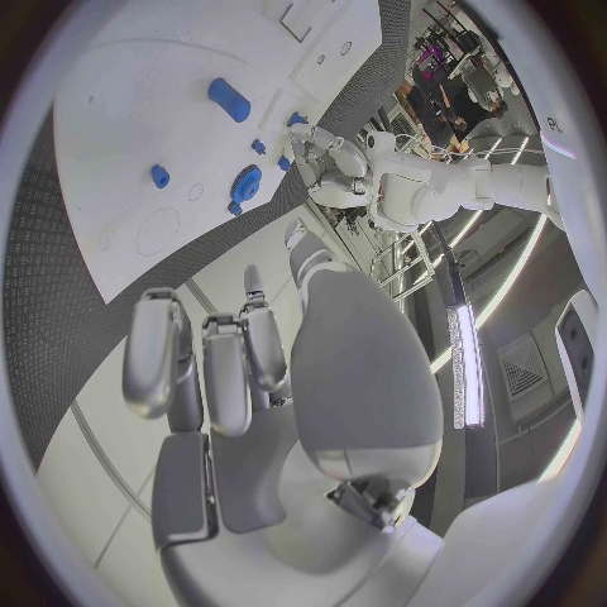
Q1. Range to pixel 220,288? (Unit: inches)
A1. Around 41.5 inches.

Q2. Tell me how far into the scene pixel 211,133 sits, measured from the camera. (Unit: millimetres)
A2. Around 133 millimetres.

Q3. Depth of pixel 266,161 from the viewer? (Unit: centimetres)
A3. Around 26.6 centimetres.

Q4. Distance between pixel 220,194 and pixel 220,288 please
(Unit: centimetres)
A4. Around 91.1 centimetres.

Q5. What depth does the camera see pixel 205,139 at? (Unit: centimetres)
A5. Around 13.3 centimetres.

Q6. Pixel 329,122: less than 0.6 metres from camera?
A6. Yes.

